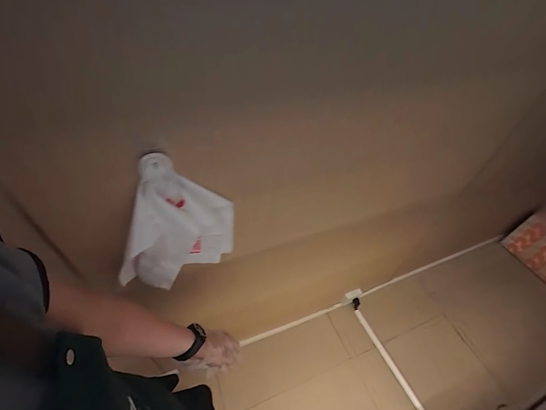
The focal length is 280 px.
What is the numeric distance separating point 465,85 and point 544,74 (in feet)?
0.711

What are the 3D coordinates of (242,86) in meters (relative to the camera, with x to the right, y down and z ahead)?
(-0.038, -0.149, 0.354)

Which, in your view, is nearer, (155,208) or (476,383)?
(155,208)

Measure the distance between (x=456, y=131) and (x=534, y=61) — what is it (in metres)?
0.234

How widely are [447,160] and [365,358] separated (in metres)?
1.021

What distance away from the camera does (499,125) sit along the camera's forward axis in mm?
860

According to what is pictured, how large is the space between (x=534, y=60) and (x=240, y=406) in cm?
157.3

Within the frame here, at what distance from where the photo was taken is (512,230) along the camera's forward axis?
187.0cm

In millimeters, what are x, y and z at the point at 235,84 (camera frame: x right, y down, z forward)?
(-47, -149, 348)

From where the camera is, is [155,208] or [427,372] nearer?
[155,208]

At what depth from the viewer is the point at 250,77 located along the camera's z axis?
1.060ft

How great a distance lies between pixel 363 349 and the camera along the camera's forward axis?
141.1 cm

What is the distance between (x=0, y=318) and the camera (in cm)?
21.5

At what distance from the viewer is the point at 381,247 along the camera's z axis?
118.6 centimetres

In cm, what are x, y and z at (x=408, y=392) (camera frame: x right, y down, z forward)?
(63.6, 87.7, 131.1)

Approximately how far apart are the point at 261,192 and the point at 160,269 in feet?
0.874

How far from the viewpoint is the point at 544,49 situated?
0.725m

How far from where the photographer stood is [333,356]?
138.3 cm

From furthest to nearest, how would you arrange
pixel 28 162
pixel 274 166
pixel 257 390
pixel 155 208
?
pixel 257 390 > pixel 274 166 > pixel 155 208 > pixel 28 162

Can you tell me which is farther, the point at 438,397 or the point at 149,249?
the point at 438,397

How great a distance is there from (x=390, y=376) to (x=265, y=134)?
56.40 inches

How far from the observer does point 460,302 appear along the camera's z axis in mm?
1711

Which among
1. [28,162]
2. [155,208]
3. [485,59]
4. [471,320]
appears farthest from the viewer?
[471,320]
